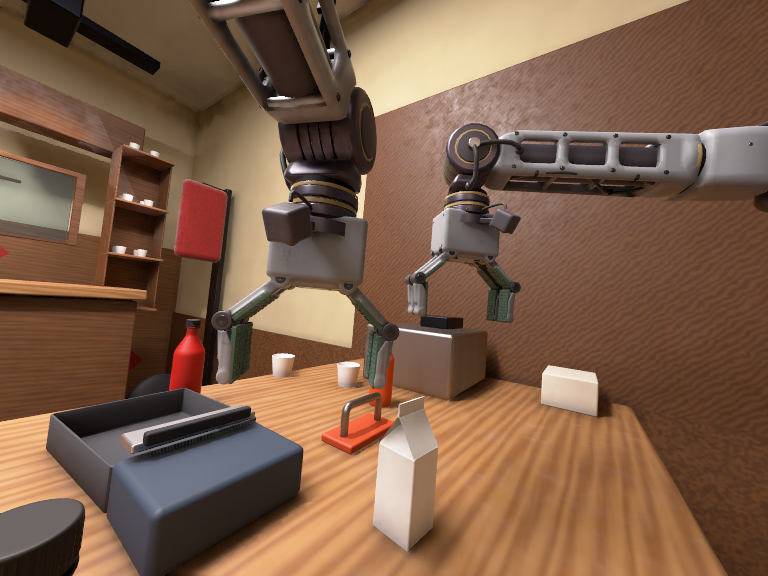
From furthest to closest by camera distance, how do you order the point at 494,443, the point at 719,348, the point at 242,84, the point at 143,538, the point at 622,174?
the point at 242,84 → the point at 719,348 → the point at 494,443 → the point at 622,174 → the point at 143,538

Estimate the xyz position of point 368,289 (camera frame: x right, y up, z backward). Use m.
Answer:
(-0.079, -0.008, -1.470)

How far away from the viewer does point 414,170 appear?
1380 mm

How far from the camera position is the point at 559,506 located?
0.381 metres

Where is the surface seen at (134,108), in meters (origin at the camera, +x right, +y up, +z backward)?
(-2.153, 1.549, -2.491)

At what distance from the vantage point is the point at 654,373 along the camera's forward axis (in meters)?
0.847

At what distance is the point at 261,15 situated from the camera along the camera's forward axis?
16.8 centimetres

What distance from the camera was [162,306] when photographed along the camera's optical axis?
2710mm

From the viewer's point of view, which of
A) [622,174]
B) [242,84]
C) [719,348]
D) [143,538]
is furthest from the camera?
[242,84]

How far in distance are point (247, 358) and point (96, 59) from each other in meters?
3.499

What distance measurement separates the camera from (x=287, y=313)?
1.843 metres

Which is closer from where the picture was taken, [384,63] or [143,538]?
[143,538]

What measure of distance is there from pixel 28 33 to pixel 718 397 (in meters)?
4.141

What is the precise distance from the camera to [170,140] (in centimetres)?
271.4

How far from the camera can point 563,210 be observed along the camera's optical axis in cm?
101.6

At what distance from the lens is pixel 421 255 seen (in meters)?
1.316

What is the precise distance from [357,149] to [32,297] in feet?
6.839

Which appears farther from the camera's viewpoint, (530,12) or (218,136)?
(218,136)

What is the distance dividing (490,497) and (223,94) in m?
3.383

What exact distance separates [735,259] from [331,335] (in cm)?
153.3

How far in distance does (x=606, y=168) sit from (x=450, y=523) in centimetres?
47.2

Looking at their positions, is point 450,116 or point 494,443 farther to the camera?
point 450,116

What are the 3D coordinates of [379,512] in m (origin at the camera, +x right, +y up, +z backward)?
(-0.005, -0.246, -0.316)
